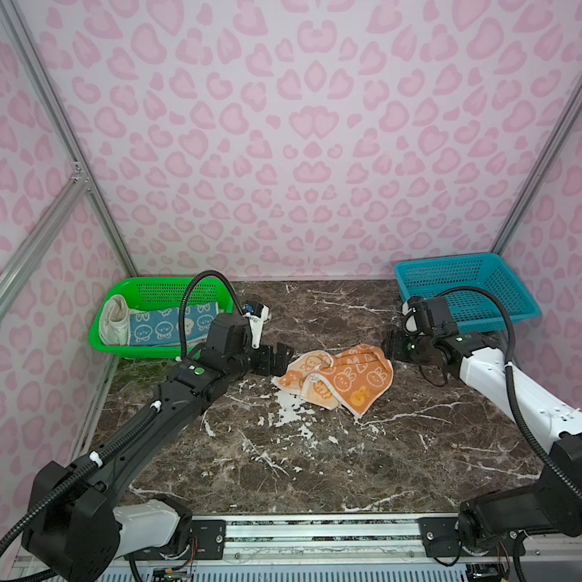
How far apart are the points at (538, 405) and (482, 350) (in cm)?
12.2
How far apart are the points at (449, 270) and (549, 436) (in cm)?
78.6
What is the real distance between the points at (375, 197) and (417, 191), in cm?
11.7
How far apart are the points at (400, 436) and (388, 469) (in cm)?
8.8
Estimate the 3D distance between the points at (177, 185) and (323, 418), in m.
0.74
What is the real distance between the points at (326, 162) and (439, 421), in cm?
73.2
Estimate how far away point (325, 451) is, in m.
0.87
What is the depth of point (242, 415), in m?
0.93
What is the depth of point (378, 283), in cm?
121.8
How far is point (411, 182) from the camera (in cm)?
100.8
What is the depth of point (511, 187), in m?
1.02
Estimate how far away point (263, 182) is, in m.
1.00
